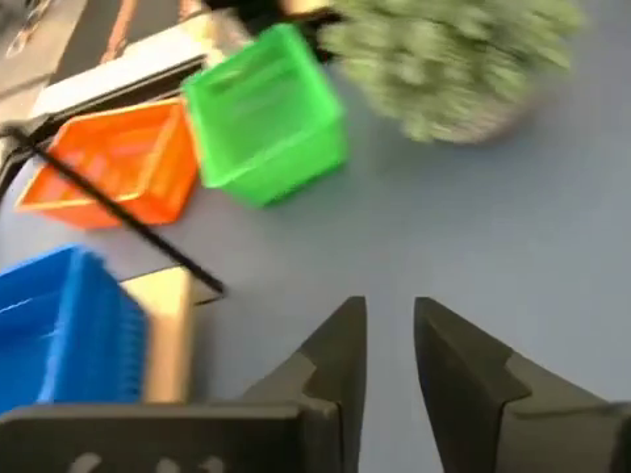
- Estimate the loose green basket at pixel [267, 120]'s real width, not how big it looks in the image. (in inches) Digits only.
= 4.6
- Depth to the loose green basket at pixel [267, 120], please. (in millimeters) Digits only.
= 411
